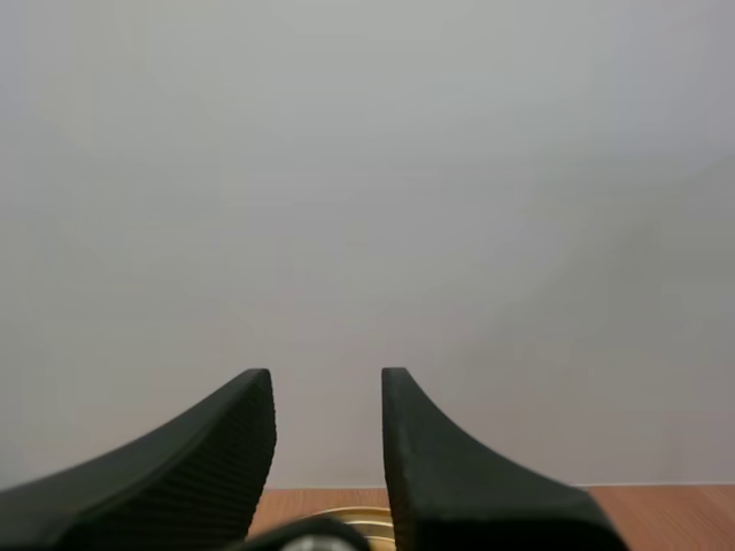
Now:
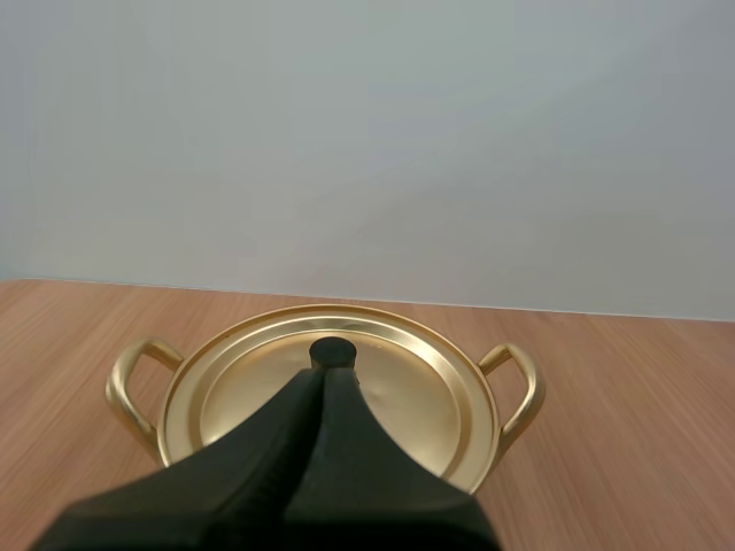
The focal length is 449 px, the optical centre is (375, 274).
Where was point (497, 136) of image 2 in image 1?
[494, 321]
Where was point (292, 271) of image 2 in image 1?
[311, 461]
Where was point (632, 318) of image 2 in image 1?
[664, 487]
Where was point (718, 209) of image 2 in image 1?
[718, 369]
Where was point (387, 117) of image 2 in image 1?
[393, 314]
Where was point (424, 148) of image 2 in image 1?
[429, 337]
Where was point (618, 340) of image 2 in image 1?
[654, 516]
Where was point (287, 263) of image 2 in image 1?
[307, 453]
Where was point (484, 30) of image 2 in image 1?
[468, 238]
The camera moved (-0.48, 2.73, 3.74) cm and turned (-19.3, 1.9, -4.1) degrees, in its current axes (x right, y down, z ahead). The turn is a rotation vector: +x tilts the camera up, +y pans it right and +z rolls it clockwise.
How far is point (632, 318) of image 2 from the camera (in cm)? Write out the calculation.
In image 1: (664, 487)
Lens distortion: small
Without the rotation = (664, 487) rotated by (19.3, -1.9, 4.1) degrees = (608, 336)
Parallax in x = 608 − 632 = -24 px
Pixels from centre = 608 − 375 = 233 px
Depth = (focal length × move right − pixels from centre × move ahead) / parallax = (449 × (-0.48) − 233 × 3.74) / (-24) = (-215.52 − 871.42) / (-24) = -1086.94 / (-24) = 45.3 cm
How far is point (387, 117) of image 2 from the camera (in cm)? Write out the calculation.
In image 1: (393, 314)
Lens distortion: small
Without the rotation = (393, 314) rotated by (19.3, -1.9, 4.1) degrees = (381, 161)
Parallax in y = 161 − 117 = 44 px
Pixels from centre = 161 − 274 = -113 px
Depth = (focal length × move down − pixels from centre × move ahead) / parallax = (449 × 2.73 − (-113) × 3.74) / 44 = (1225.77 − (-422.62)) / 44 = 1648.39 / 44 = 37.5 cm
